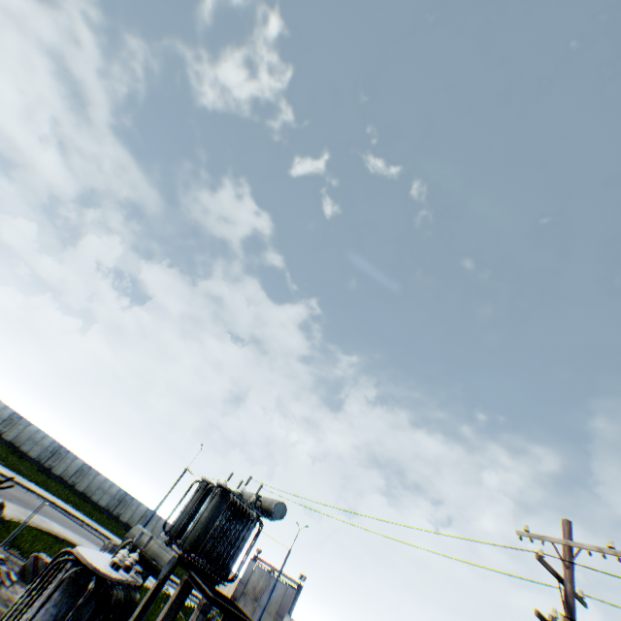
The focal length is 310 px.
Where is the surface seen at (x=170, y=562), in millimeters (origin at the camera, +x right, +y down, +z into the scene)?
(-4667, 8382, 10336)

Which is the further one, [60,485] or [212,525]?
[60,485]

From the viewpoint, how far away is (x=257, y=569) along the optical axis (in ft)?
124

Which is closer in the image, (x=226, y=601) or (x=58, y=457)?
(x=226, y=601)

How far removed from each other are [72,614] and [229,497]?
7375 millimetres

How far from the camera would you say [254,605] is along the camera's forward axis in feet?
111

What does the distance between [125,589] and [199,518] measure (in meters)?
4.92

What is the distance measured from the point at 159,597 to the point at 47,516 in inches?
446

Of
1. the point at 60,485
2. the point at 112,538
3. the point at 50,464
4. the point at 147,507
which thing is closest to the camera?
the point at 112,538

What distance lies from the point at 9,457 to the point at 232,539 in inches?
1352

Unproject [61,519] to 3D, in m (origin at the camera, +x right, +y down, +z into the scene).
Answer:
(-21.23, 17.84, 26.48)

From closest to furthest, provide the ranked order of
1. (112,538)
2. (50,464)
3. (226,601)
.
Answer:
1. (226,601)
2. (112,538)
3. (50,464)

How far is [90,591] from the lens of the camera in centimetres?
752

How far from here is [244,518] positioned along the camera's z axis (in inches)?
541

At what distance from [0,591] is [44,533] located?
9.11 metres

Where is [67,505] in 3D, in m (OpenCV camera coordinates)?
(-25.05, 20.05, 32.00)

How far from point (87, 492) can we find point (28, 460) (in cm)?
838

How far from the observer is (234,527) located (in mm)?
13406

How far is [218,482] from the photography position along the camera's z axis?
14438mm

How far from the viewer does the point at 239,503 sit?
45.5 feet

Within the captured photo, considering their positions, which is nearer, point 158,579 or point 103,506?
point 158,579

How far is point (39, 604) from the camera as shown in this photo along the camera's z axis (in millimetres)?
7496

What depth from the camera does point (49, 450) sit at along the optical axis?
41.2 m
